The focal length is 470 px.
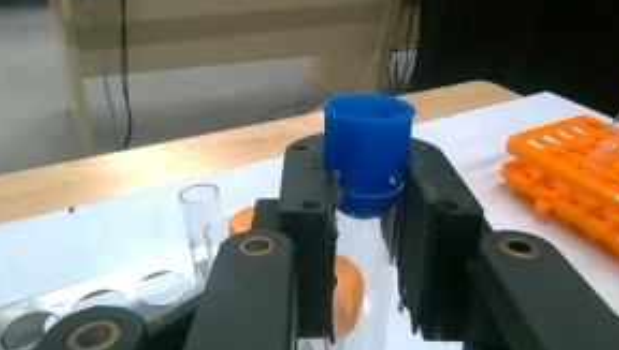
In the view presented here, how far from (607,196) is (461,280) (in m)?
0.309

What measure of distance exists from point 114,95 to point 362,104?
1592mm

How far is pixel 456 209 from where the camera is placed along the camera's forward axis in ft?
0.265

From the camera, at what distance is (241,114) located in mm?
1999

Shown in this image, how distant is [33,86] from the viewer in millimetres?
2146

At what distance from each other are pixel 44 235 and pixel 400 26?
174.4 centimetres

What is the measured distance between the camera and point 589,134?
16.24 inches

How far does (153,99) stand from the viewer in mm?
2055

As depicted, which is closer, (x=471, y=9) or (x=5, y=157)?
(x=471, y=9)

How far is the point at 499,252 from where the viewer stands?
7.3 centimetres

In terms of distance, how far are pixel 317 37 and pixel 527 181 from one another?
148.4 centimetres

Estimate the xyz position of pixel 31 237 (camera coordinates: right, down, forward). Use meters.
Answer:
(-0.184, 0.041, 0.309)

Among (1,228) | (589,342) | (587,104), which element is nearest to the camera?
(589,342)

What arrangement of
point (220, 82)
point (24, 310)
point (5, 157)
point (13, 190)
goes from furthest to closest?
point (220, 82) > point (5, 157) > point (13, 190) > point (24, 310)

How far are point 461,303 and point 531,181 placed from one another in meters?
0.339

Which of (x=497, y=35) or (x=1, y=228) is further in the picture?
(x=497, y=35)

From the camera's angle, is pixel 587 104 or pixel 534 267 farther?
pixel 587 104

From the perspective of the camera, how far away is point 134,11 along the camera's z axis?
4.552 feet

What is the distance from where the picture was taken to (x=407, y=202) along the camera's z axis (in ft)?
0.317

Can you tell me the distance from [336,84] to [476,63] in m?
0.842

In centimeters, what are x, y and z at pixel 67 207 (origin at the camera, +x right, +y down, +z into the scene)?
(-19.2, 2.5, 37.0)

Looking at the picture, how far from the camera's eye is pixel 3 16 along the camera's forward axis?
3.091 m

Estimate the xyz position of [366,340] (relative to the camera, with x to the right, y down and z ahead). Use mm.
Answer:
(14, 39, 111)
